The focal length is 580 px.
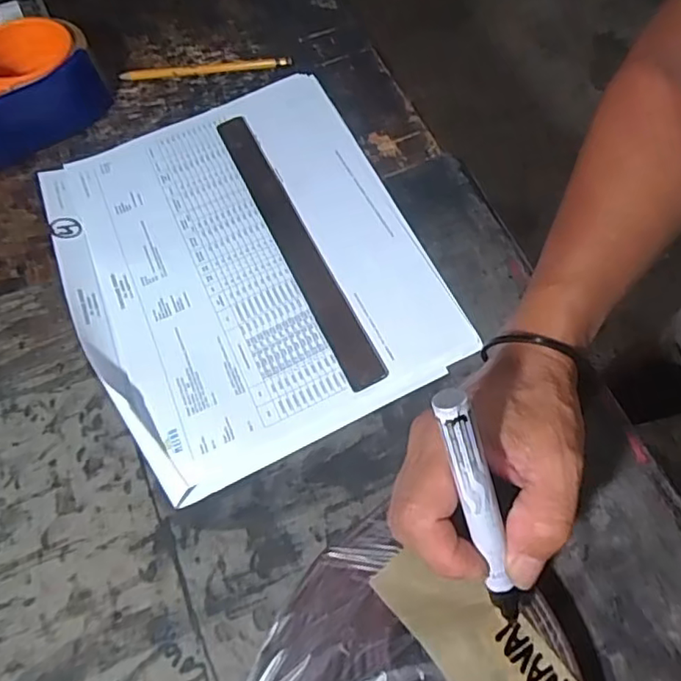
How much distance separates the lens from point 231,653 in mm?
332

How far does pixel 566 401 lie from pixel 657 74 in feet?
0.653

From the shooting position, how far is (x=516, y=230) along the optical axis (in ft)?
4.487

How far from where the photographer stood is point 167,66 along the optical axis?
20.66 inches

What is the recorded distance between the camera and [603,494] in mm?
333

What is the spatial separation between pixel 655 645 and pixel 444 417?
18.9cm

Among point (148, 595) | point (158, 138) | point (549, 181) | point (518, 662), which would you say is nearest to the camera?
point (518, 662)

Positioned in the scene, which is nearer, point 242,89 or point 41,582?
point 41,582

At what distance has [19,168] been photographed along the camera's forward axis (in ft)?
1.622

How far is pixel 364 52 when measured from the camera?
1.660 feet

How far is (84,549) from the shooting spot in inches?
14.30

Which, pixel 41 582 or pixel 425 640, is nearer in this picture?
pixel 425 640

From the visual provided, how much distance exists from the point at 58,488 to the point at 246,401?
0.117m

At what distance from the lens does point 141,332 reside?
412mm

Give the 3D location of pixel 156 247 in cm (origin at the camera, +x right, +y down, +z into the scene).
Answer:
(-13.4, -7.2, 44.1)

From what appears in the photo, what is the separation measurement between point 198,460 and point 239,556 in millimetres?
58

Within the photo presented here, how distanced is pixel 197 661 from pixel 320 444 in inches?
4.82

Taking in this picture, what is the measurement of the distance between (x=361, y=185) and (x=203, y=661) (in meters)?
0.317

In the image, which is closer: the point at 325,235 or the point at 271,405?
the point at 271,405

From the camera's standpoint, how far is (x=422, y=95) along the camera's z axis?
4.939 feet

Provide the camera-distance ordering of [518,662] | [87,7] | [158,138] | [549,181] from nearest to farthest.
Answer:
[518,662], [158,138], [87,7], [549,181]

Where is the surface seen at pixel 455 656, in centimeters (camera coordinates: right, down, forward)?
(5.5, 14.3, 28.6)

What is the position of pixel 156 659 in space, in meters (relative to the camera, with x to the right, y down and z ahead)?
(-0.091, 0.159, 0.337)
